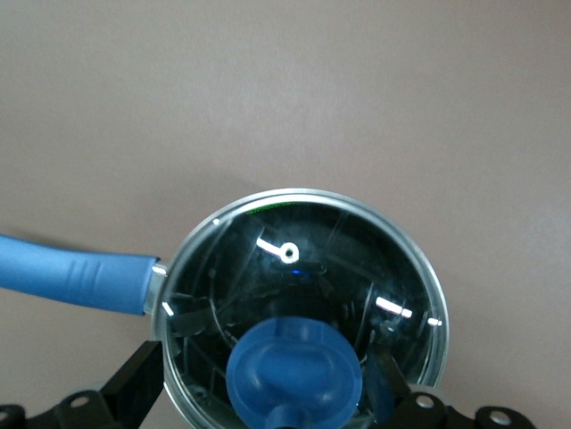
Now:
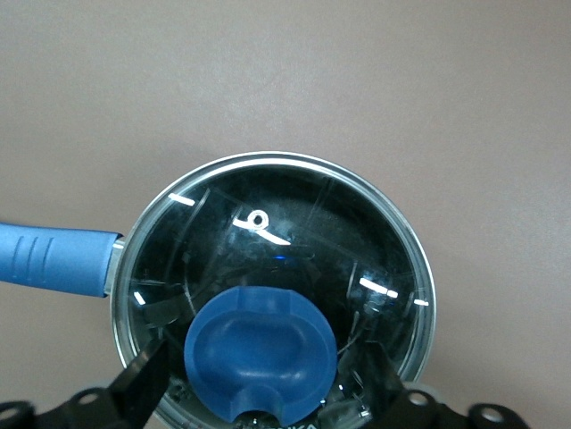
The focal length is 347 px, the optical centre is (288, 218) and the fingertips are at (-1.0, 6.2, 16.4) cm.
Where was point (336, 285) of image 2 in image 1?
[353, 303]
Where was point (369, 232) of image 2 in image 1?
[385, 255]
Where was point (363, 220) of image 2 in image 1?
[379, 245]
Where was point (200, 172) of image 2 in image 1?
[237, 208]
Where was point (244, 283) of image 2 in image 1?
[274, 308]
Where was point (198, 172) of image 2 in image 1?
[235, 208]
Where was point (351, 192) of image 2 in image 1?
[371, 225]
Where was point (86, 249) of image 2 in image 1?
[129, 272]
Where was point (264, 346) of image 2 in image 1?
[295, 371]
